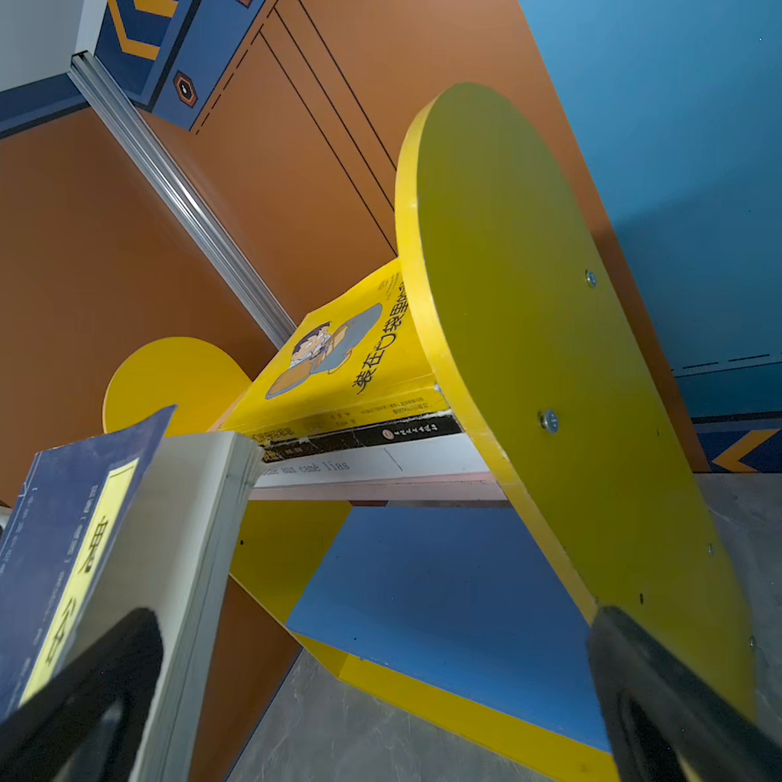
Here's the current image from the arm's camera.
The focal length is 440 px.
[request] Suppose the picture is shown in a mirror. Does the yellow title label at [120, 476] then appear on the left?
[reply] no
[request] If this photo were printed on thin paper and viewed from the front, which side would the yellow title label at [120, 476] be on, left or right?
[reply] left
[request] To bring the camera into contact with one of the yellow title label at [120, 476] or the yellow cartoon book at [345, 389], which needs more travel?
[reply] the yellow cartoon book
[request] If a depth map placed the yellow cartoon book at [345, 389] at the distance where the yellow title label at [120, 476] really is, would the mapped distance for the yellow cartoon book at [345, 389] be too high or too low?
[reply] too low
